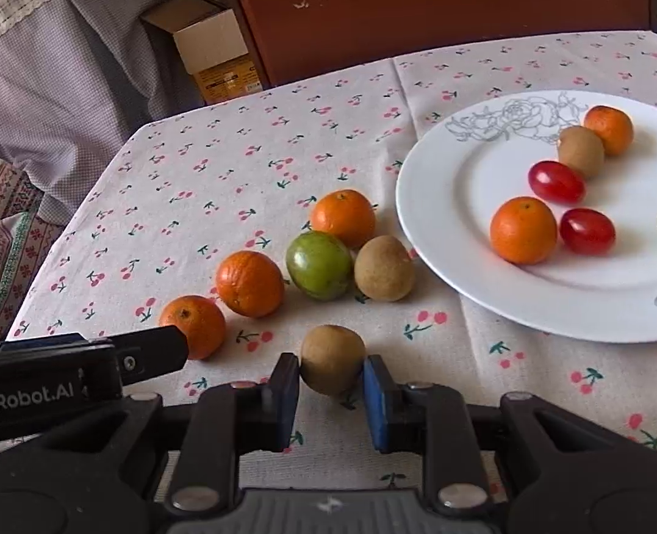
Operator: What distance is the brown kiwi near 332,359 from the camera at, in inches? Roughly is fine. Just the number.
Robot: 6
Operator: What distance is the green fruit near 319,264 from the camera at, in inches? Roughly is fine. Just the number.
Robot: 8
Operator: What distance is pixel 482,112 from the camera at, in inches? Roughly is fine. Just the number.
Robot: 11
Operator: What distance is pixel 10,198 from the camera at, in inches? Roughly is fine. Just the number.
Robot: 20
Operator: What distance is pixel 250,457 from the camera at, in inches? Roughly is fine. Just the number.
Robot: 6
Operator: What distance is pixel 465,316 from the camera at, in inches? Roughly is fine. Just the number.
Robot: 7
